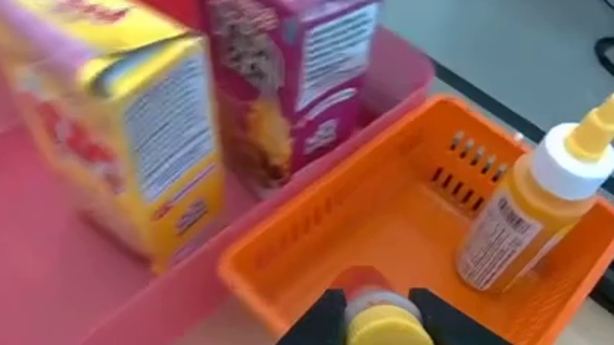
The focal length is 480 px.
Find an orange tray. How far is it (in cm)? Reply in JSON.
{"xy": [382, 215], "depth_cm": 26.3}
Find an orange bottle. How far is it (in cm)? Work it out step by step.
Location: (539, 202)
Endpoints: (517, 160), (578, 218)
Apparent size = √((578 − 517)² + (218 − 160)²) = 84 px
Physical size ≈ 3.2 cm
Distance = focal length × physical size / apparent size = 480 × 3.2 / 84 = 18.3 cm
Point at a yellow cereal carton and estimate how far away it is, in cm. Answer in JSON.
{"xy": [105, 64], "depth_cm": 12.9}
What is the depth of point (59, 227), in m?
0.243
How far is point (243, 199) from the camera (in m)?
0.260
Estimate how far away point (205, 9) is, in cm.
20.2
